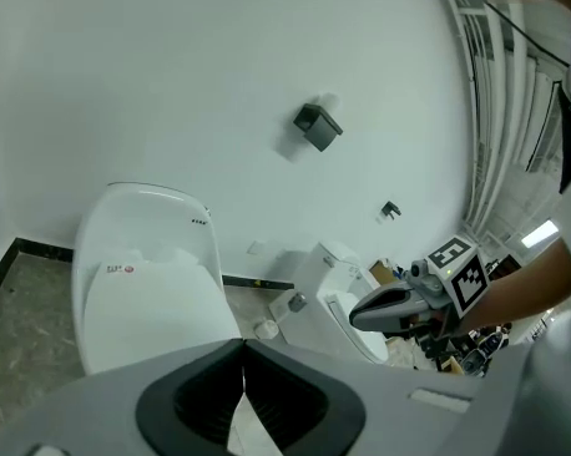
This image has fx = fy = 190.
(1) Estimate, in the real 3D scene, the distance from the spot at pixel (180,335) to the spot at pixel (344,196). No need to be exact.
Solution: 1175 millimetres
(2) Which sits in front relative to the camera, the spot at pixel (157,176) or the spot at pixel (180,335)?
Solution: The spot at pixel (180,335)
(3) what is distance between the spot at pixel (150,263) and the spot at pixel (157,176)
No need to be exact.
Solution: 390 millimetres
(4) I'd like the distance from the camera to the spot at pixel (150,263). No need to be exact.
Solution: 409 millimetres
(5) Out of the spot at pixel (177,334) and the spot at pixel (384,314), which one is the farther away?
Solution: The spot at pixel (177,334)
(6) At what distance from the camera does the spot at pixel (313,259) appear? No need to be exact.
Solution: 1116 millimetres
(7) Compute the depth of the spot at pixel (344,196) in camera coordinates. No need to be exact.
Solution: 1231 millimetres
